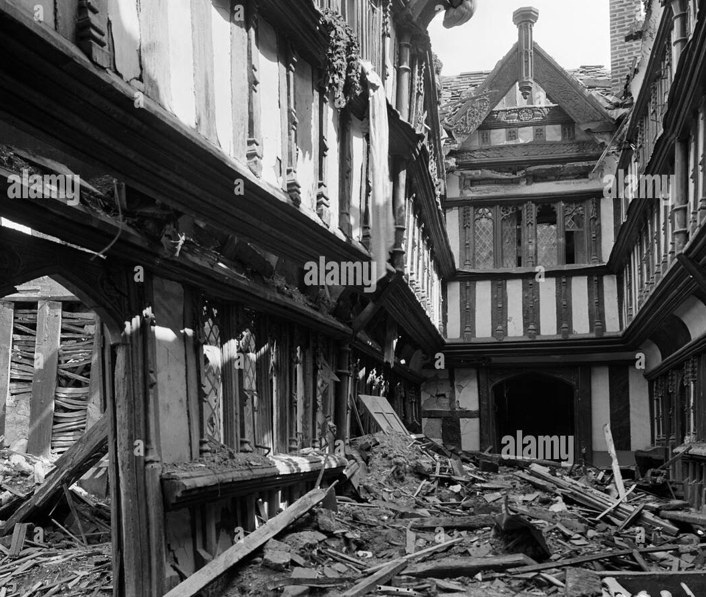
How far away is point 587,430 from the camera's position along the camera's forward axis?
18.5 m

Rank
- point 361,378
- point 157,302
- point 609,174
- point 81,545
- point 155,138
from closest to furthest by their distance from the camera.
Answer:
point 155,138 → point 157,302 → point 81,545 → point 361,378 → point 609,174

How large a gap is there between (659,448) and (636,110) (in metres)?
5.93

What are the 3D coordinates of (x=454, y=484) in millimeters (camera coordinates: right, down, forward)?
(1262, 2297, 10696)

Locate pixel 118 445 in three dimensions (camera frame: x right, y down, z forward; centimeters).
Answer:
(-150, 94, 549)

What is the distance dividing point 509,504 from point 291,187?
14.6ft

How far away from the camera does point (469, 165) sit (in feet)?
63.7

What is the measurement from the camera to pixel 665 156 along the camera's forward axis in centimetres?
1196

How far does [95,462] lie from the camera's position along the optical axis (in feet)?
28.9

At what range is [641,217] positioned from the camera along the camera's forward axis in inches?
579

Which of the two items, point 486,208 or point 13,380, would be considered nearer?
point 13,380

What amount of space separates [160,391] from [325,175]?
136 inches

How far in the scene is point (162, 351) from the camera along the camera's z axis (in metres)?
5.89

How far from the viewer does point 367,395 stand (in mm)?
12188

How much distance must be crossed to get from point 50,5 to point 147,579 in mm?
3463

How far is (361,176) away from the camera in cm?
991

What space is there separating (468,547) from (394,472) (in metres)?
3.72

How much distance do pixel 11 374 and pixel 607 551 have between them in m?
7.16

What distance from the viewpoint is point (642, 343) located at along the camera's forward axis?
17.4 metres

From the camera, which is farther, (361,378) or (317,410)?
(361,378)

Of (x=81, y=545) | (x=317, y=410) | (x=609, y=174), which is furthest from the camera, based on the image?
(x=609, y=174)

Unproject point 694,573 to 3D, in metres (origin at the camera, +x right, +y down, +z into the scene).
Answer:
(2.04, 1.64, 5.17)

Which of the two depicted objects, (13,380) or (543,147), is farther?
(543,147)
